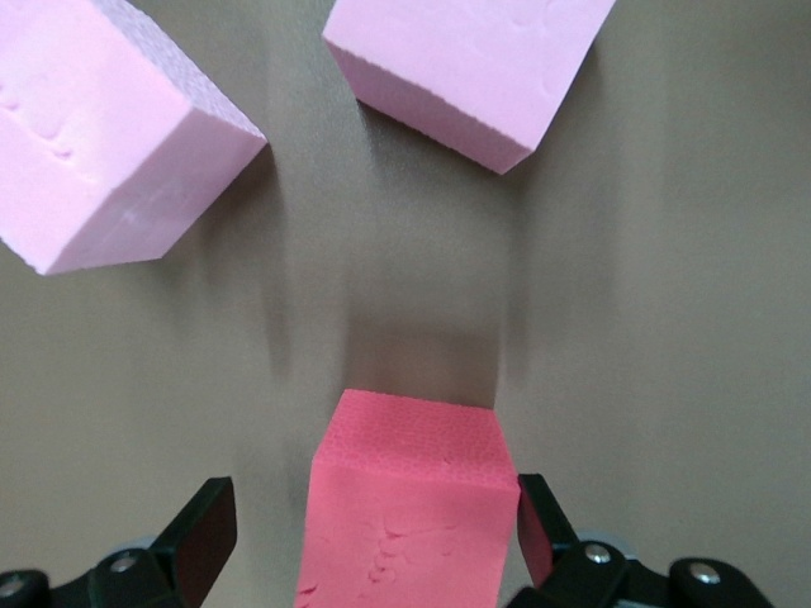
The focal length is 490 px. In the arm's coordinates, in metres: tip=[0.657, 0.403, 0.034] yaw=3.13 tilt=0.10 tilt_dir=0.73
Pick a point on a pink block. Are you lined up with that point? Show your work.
Pink block: pixel (474, 72)
Spot straight below the gripper: (376, 484)
Error right in the image ≈ 0.030 m
Error up in the image ≈ 0.121 m
Image right, in the arm's axes = (cos(yaw), sin(yaw)) = (cos(3.13), sin(3.13)) = (-1.000, 0.012)
Image up, in the arm's axes = (-sin(yaw), cos(yaw)) = (-0.012, -1.000)
Move = error right × image right + error up × image up = 0.030 × (-1.000, 0.012) + 0.121 × (-0.012, -1.000) = (-0.031, -0.121) m
Target = tip + move = (0.657, 0.403) + (-0.031, -0.121) = (0.626, 0.282) m
Distance to move = √((-0.031)² + (-0.121)²) = 0.125 m
Lined up (within 0.02 m)? 0.125 ≥ 0.02, so no
